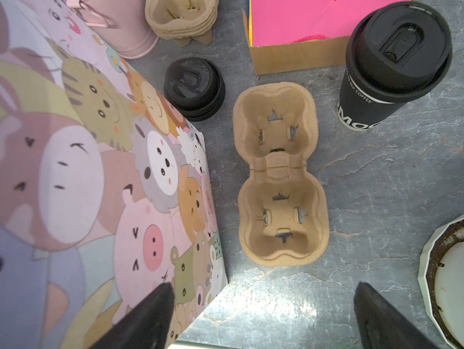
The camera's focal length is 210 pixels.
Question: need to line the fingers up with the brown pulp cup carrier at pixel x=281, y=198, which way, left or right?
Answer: right

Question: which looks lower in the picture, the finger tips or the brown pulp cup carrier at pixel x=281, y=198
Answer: the finger tips

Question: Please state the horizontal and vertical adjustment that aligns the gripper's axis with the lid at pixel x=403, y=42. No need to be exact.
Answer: right: 12 centimeters, then up: 11 centimeters

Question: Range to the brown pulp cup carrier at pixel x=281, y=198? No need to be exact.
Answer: roughly 29 centimeters

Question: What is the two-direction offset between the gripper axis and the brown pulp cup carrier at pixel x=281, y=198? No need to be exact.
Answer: right: 3 centimeters, then down: 6 centimeters

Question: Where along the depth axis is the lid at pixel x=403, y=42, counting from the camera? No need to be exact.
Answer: roughly 18 centimeters

